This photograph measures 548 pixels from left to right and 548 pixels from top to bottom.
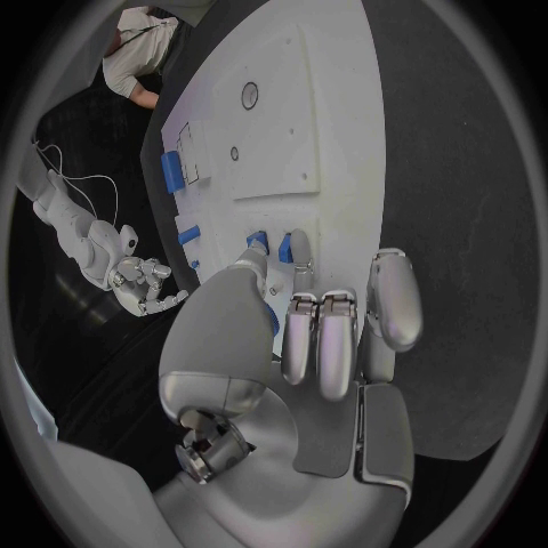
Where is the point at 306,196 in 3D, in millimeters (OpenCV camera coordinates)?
(25, -53, 125)

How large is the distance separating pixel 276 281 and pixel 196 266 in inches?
7.66

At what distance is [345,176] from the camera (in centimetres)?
9.9

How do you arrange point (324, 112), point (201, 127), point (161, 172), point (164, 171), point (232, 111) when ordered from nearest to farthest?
point (324, 112), point (232, 111), point (201, 127), point (164, 171), point (161, 172)

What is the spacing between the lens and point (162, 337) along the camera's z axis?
831mm

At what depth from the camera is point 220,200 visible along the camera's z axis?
19.5 centimetres

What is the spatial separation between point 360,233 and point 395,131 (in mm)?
67

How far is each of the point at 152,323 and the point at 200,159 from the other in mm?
1189

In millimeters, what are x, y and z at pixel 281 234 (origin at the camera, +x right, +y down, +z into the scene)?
(4, -31, 148)

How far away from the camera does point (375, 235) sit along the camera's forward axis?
0.341ft

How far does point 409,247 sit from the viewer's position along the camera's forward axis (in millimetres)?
93

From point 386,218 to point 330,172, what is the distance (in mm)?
51

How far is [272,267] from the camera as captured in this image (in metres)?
0.176

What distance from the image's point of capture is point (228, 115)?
0.125m

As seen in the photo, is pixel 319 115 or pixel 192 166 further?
pixel 192 166

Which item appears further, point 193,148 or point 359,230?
point 193,148

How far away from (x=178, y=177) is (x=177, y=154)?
3.4 centimetres

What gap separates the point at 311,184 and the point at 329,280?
74mm

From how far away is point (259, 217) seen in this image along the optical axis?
0.509 feet

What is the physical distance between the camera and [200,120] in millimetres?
153

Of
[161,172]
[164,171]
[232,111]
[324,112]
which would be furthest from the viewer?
[161,172]

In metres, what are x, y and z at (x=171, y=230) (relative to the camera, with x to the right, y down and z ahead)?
(-0.317, -0.107, 0.395)
